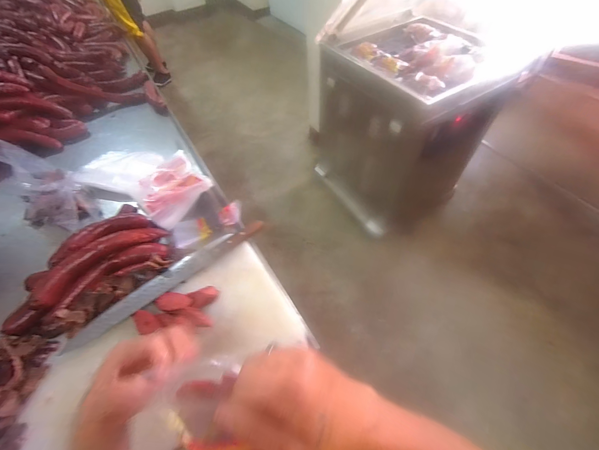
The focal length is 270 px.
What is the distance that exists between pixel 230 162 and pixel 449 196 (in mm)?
1438

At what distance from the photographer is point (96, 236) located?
0.564m

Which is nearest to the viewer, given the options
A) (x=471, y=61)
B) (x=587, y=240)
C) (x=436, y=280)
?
(x=471, y=61)

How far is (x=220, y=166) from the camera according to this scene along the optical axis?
1865 mm

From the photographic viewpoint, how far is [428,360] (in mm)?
1133

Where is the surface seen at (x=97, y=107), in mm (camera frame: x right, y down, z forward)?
(-752, -437, 999)

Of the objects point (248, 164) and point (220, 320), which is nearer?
point (220, 320)

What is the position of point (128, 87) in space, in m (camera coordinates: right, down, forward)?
(-0.689, -0.554, 1.086)

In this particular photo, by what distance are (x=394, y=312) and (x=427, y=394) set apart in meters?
0.333

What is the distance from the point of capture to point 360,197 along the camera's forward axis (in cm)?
154.7

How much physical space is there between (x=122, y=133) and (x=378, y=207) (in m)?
1.182

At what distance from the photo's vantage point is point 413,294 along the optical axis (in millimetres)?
1279

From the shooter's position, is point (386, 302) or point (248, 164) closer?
point (386, 302)

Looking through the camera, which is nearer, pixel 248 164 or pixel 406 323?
pixel 406 323

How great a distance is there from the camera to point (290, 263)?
145.9cm

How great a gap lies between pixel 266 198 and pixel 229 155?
0.495m

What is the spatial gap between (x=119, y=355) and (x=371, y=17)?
5.317 ft

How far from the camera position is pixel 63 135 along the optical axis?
0.866 metres

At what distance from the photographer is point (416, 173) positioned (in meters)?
1.305

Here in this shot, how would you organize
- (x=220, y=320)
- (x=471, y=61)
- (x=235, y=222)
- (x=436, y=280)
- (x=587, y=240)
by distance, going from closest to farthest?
(x=220, y=320) < (x=235, y=222) < (x=471, y=61) < (x=436, y=280) < (x=587, y=240)

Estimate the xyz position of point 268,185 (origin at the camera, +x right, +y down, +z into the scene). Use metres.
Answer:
(-0.210, -0.263, 1.802)

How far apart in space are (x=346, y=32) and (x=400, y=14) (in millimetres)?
330

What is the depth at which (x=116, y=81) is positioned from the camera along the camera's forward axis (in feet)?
3.571
